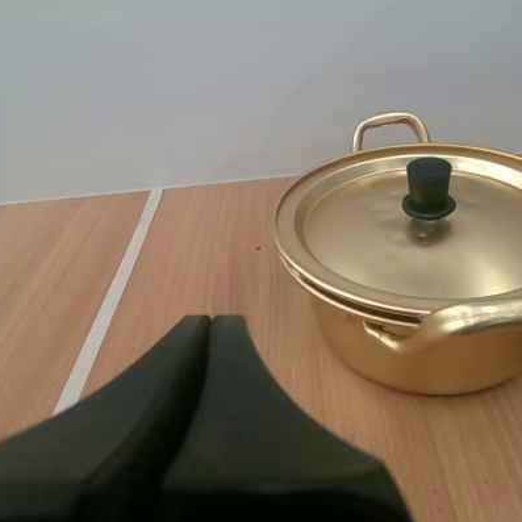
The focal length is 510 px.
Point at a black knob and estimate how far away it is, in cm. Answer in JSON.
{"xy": [430, 203], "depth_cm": 26.9}
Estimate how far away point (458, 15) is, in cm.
41.8
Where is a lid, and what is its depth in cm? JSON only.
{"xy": [404, 236], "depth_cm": 26.3}
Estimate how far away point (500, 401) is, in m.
0.256
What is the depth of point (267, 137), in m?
0.481
